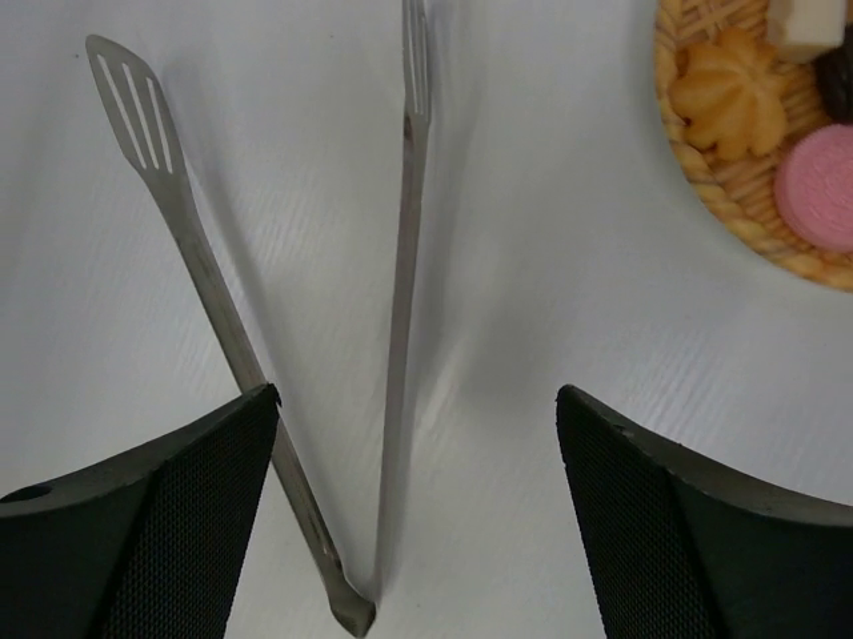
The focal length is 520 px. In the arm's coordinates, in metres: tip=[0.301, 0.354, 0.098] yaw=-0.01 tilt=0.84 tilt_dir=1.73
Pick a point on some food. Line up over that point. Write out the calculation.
Food: pixel (727, 93)
Where the gripper would land: (448, 361)
Offset right in the image ~ 0.095 m
Offset up in the image ~ 0.096 m
Image right, in the arm's axes = (cos(yaw), sin(yaw)) = (cos(-0.01), sin(-0.01)) = (1.000, -0.010)
Image up, in the arm's axes = (-sin(yaw), cos(yaw)) = (0.010, 1.000)
Move = offset right * image right + offset up * image up = 0.095 * (1.000, -0.010) + 0.096 * (0.010, 1.000) = (0.096, 0.095) m
Goal = tip + move = (0.301, 0.354) + (0.096, 0.095) = (0.397, 0.449) m
Length of the move = sqrt(0.096**2 + 0.095**2) = 0.135 m
Lined up already (within 0.02 m)? 0.135 >= 0.02, so no
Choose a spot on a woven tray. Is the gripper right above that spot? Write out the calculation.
Woven tray: pixel (736, 189)
Where the gripper would land: (448, 361)
Offset right in the image ~ 0.104 m
Offset up in the image ~ 0.068 m
Image right, in the arm's axes = (cos(yaw), sin(yaw)) = (cos(-0.01), sin(-0.01)) = (1.000, -0.010)
Image up, in the arm's axes = (-sin(yaw), cos(yaw)) = (0.010, 1.000)
Move = offset right * image right + offset up * image up = 0.104 * (1.000, -0.010) + 0.068 * (0.010, 1.000) = (0.105, 0.067) m
Goal = tip + move = (0.301, 0.354) + (0.105, 0.067) = (0.406, 0.421) m
Length of the move = sqrt(0.105**2 + 0.067**2) = 0.125 m
Lined up (within 0.02 m)? 0.125 >= 0.02, so no
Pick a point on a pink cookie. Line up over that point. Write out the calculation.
Pink cookie: pixel (816, 173)
Where the gripper would land: (448, 361)
Offset right in the image ~ 0.127 m
Offset up in the image ~ 0.071 m
Image right, in the arm's axes = (cos(yaw), sin(yaw)) = (cos(-0.01), sin(-0.01)) = (1.000, -0.010)
Image up, in the arm's axes = (-sin(yaw), cos(yaw)) = (0.010, 1.000)
Move = offset right * image right + offset up * image up = 0.127 * (1.000, -0.010) + 0.071 * (0.010, 1.000) = (0.128, 0.070) m
Goal = tip + move = (0.301, 0.354) + (0.128, 0.070) = (0.429, 0.424) m
Length of the move = sqrt(0.128**2 + 0.070**2) = 0.146 m
Lined up already (within 0.02 m)? 0.146 >= 0.02, so no
